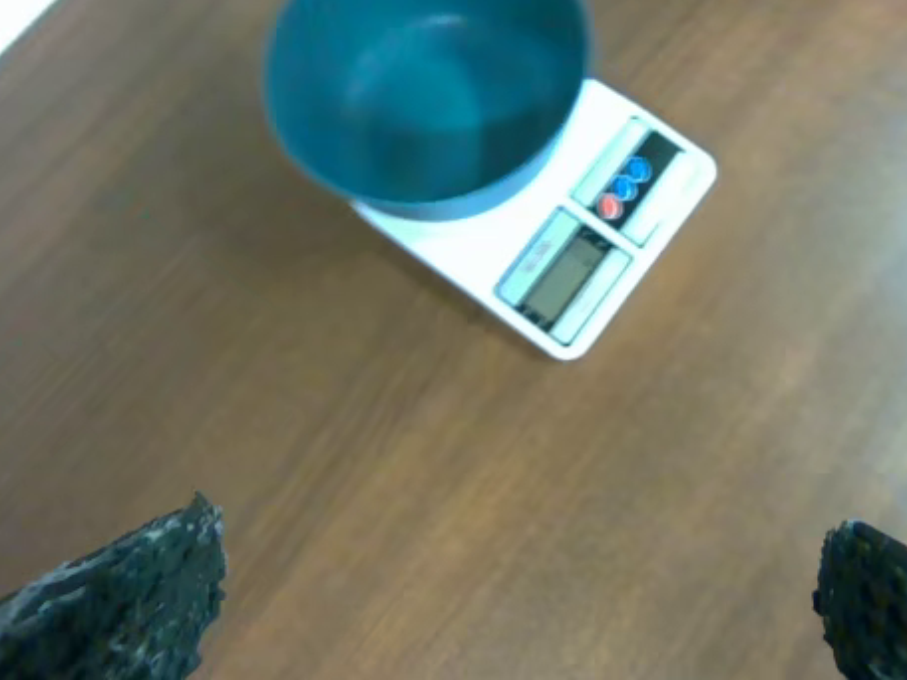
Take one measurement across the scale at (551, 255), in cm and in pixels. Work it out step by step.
Real size ≈ 15.5 cm
Edge pixels: (463, 290), (610, 89)
Size in pixels = √((610 − 463)² + (290 − 89)²) = 249 px
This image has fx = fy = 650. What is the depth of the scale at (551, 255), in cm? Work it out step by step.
Depth = focal length × real size / size in pixels = 650 × 15.5 / 249 = 40.5 cm
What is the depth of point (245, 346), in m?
0.403
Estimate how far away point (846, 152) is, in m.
0.400
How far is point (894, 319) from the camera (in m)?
0.371
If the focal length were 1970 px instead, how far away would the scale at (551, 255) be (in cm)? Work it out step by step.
Depth = focal length × real size / size in pixels = 1970 × 15.5 / 249 = 122.6 cm
